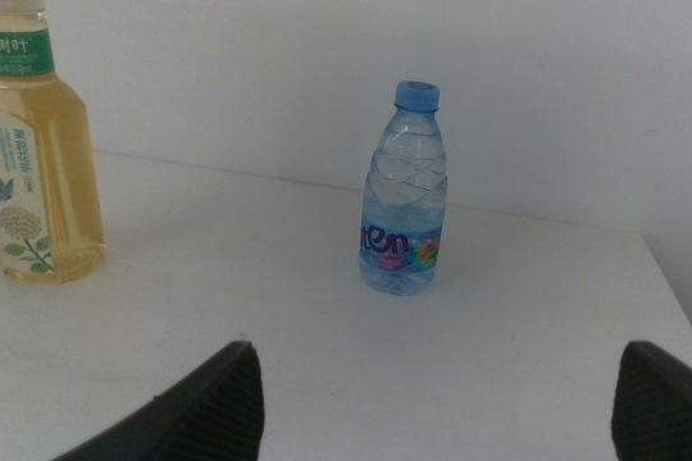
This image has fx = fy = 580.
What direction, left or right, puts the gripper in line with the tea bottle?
Hmm, left.
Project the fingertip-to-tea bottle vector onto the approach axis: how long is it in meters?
Estimated 0.273 m.
